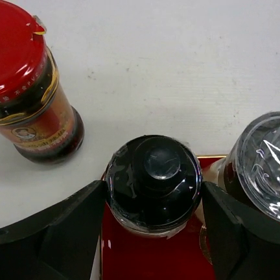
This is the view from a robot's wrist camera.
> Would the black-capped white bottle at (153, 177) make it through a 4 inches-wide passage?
Yes
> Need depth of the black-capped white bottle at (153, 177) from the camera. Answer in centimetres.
I'd estimate 10.7 centimetres.
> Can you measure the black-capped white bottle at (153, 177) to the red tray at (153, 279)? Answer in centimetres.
They're about 15.9 centimetres apart.
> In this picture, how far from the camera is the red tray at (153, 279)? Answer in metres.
That's 0.230 metres.
